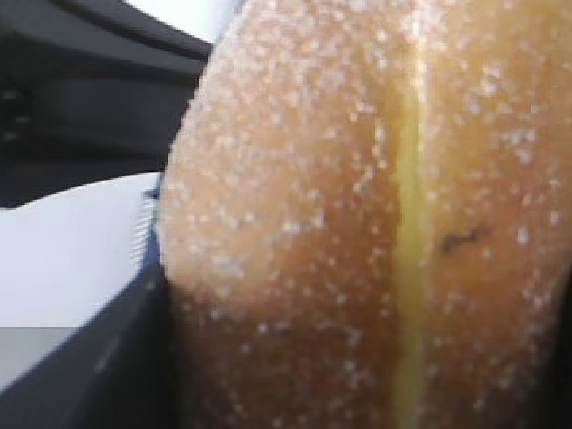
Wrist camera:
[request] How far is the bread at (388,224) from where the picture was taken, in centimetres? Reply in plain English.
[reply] The bread at (388,224) sits about 9.9 cm away.
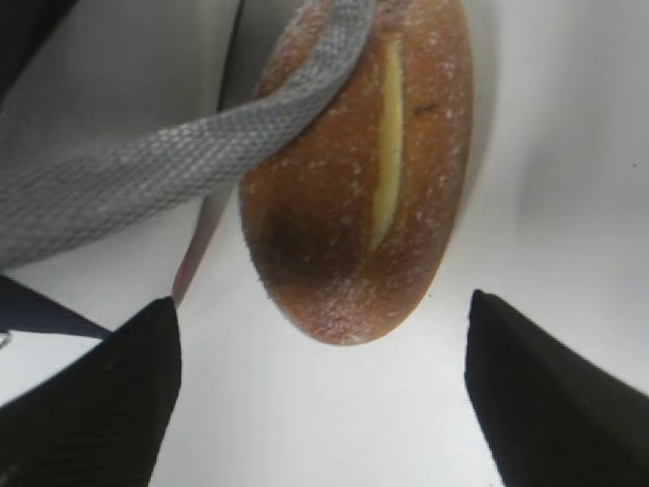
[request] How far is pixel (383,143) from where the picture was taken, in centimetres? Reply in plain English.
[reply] Pixel (383,143) sits about 12.2 cm away.
